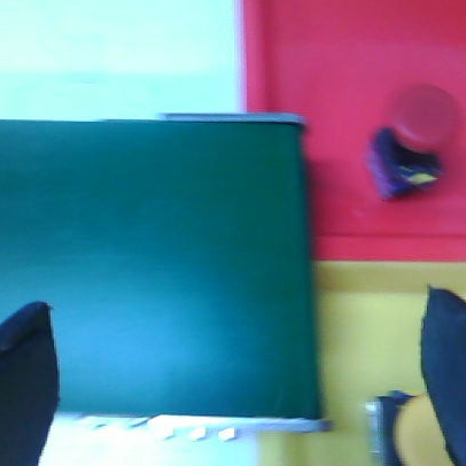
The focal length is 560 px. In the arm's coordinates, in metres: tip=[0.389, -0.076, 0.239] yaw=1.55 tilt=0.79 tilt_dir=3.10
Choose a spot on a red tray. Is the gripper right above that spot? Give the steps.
Red tray: pixel (360, 12)
Where the gripper would land: (242, 398)
Error right in the image ≈ 0.094 m
Error up in the image ≈ 0.271 m
Image right, in the arm's axes = (cos(yaw), sin(yaw)) = (cos(1.55), sin(1.55)) = (0.021, 1.000)
Image up, in the arm's axes = (-sin(yaw), cos(yaw)) = (-1.000, 0.021)
Move = error right × image right + error up × image up = 0.094 × (0.021, 1.000) + 0.271 × (-1.000, 0.021) = (-0.269, 0.100) m
Target = tip + move = (0.389, -0.076) + (-0.269, 0.100) = (0.120, 0.024) m
Distance to move = √((-0.269)² + 0.100²) = 0.287 m
Lined up (within 0.02 m)? 0.287 ≥ 0.02, so no
